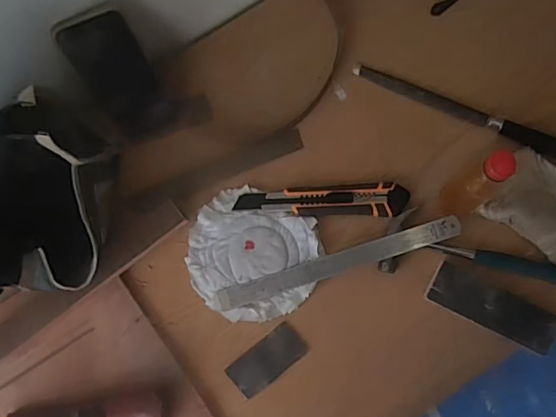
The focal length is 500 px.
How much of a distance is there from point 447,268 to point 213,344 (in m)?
0.326

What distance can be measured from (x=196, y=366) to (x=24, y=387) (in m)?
0.215

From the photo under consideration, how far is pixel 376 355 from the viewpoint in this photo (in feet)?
2.098

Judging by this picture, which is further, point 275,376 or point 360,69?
point 360,69

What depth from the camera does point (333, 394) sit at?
0.637m

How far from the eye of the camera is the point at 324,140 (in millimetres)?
696

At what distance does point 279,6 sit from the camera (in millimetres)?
730

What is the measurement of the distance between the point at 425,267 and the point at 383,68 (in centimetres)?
28.7

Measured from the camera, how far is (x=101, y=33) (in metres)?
0.617

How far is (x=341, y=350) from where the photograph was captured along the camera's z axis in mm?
645

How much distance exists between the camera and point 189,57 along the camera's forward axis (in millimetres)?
738

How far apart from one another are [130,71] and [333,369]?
452 mm

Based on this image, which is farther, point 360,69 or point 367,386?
point 360,69

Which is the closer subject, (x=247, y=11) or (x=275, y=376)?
(x=275, y=376)

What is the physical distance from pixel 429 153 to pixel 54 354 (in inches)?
21.97

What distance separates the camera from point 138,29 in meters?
0.632

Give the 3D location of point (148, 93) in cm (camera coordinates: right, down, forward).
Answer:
(-15.9, -14.1, 67.5)

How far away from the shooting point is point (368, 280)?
2.126ft

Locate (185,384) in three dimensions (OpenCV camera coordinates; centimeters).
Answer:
(-11.7, 23.0, 64.2)

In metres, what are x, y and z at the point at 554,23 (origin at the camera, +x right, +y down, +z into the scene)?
(0.391, -0.258, 0.686)

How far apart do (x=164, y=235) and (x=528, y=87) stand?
0.538 metres
